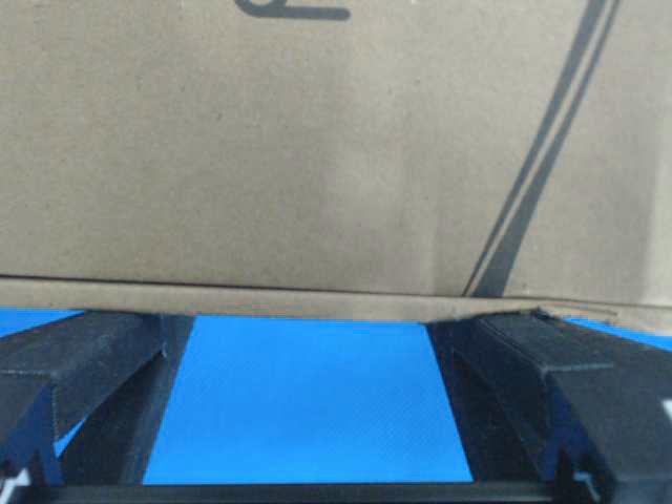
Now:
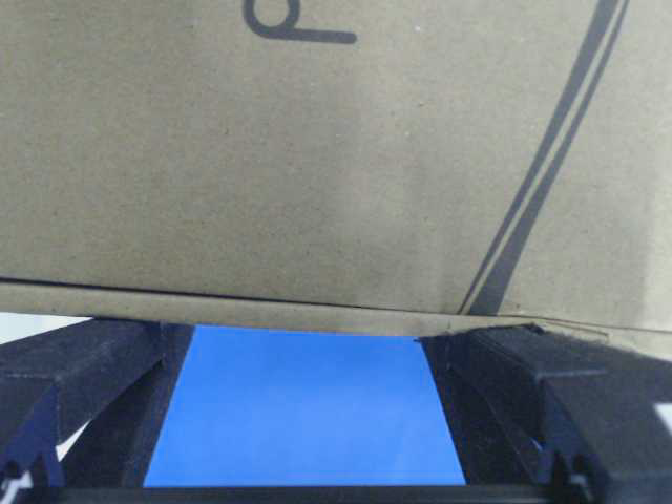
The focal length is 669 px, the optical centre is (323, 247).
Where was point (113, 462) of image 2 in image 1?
on the gripper
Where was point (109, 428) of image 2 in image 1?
on the gripper
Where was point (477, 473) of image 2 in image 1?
on the gripper
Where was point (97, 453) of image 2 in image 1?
on the gripper
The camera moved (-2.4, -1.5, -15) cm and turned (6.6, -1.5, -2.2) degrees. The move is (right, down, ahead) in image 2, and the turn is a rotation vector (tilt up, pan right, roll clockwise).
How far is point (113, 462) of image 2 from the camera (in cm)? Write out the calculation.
Same point in image 1: it moves with the camera, so can't triangulate
Estimated depth: about 12.1 cm
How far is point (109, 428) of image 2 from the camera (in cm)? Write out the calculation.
Same point in image 1: it moves with the camera, so can't triangulate
Estimated depth: about 12.8 cm
